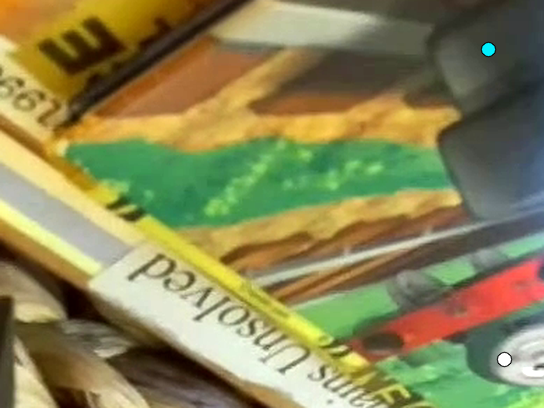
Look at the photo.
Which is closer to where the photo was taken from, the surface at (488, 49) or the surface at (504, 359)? surface at (488, 49)
